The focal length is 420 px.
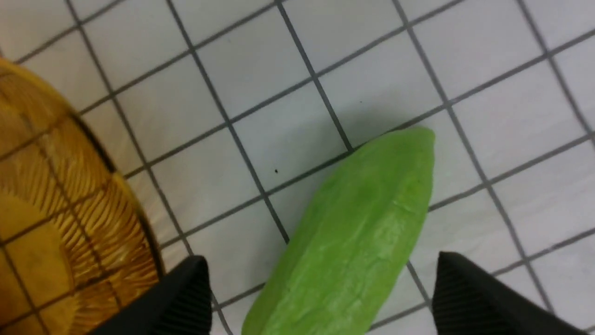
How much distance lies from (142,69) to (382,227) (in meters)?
0.144

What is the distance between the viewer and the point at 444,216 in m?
0.197

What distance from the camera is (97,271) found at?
221 mm

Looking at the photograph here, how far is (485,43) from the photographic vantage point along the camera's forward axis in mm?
192

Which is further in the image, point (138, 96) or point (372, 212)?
point (138, 96)

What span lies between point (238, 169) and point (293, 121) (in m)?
0.036

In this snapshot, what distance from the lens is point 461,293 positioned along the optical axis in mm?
98

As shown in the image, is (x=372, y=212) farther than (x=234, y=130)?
No

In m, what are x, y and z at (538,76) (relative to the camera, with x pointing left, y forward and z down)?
(-0.103, 0.189, -0.044)

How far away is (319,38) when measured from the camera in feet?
0.662

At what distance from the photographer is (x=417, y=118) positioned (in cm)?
19.7

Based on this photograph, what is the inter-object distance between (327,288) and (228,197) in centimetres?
7.5

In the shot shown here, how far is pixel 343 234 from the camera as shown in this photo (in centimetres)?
16.3

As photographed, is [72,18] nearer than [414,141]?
No

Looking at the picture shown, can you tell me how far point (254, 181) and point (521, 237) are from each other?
12.8cm

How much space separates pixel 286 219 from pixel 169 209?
6.1cm

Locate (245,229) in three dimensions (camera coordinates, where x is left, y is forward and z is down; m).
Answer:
(0.031, 0.211, 0.027)

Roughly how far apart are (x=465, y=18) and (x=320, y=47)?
0.220 ft

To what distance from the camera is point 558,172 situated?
0.189 m

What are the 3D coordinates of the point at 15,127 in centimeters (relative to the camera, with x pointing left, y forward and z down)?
(15.2, 22.1, -2.5)

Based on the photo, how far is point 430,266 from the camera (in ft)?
0.653
